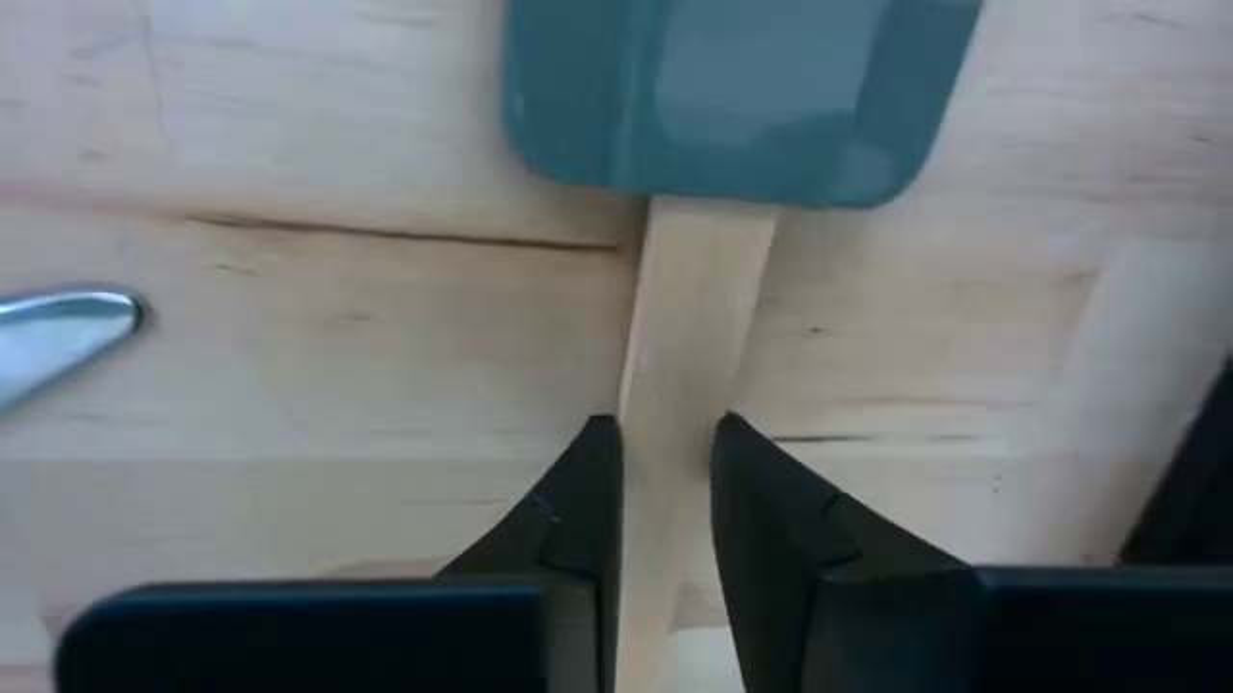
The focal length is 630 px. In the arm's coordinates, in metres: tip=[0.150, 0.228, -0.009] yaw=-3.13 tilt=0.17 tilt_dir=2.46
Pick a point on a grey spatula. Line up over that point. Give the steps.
Grey spatula: at (742, 87)
Where the gripper would land: (675, 449)
Gap right in the image ≈ 0.004 m
Gap up in the image ≈ 0.059 m
Image right, in the arm's axes = (cos(yaw), sin(yaw)) = (cos(-3.13), sin(-3.13)) = (-1.000, -0.012)
Image up, in the arm's axes = (-sin(yaw), cos(yaw)) = (0.012, -1.000)
Move = gap right · image right + gap up · image up = 0.004 · (-1.000, -0.012) + 0.059 · (0.012, -1.000) = (-0.003, -0.059) m
Target = tip + move = (0.150, 0.228) + (-0.003, -0.059) = (0.147, 0.169) m
Distance to move = √((-0.003)² + (-0.059)²) = 0.059 m
Already lined up (within 0.02 m)? 0.059 ≥ 0.02, so no
